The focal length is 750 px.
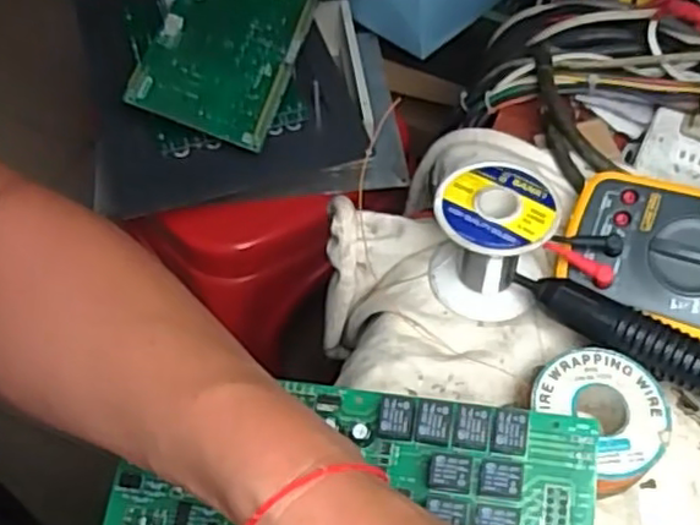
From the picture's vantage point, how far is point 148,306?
0.304 metres

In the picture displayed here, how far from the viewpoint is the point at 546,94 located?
53.1 cm

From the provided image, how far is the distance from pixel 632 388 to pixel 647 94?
240mm

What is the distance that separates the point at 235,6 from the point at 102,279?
18.65 inches

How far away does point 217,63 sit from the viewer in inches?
26.83

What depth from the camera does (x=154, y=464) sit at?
28.7cm

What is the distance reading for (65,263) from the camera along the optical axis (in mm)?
314

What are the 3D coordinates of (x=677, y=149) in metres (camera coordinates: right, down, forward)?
(0.217, -0.074, 0.497)

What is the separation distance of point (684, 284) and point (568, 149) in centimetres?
12.7

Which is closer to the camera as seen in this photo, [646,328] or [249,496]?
[249,496]

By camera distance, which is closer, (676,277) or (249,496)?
(249,496)

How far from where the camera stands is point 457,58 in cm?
88.0

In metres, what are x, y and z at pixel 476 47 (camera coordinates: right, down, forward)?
(0.146, -0.246, 0.875)

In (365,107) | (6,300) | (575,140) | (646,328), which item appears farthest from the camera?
(365,107)

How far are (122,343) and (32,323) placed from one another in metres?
0.045

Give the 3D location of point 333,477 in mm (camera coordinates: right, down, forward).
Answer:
(-5, 72, 248)

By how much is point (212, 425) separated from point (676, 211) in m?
0.288

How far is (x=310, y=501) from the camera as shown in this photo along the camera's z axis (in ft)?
0.796

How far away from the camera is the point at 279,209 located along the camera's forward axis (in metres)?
0.731

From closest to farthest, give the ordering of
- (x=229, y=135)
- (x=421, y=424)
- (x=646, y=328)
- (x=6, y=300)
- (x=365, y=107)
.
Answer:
(x=6, y=300)
(x=421, y=424)
(x=646, y=328)
(x=229, y=135)
(x=365, y=107)

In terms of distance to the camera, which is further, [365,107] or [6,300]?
[365,107]

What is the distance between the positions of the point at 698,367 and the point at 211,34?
508 mm

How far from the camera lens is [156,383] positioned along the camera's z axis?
0.915 ft
